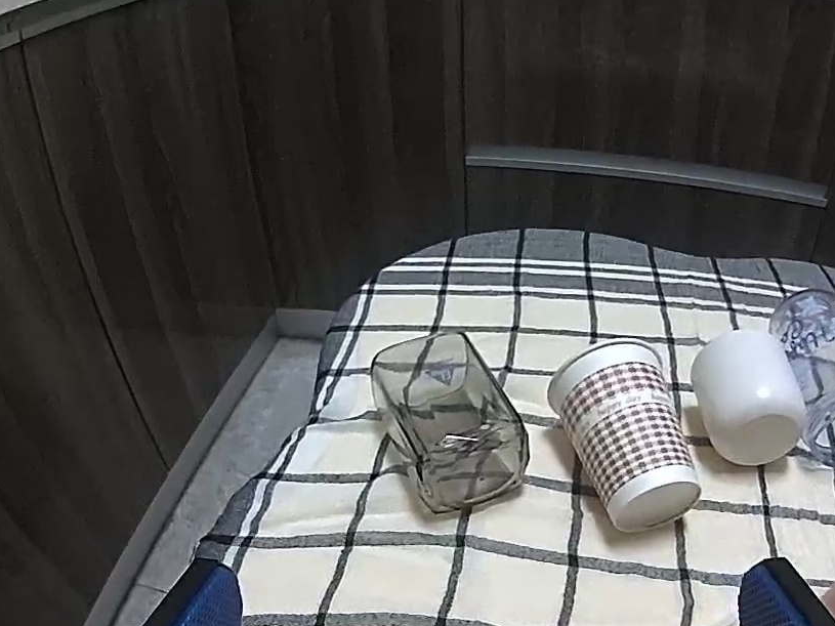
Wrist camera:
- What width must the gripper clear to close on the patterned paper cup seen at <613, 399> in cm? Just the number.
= 5.8
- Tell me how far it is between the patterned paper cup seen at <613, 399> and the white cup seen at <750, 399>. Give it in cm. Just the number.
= 8.5
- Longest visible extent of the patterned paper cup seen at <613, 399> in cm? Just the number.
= 10.6
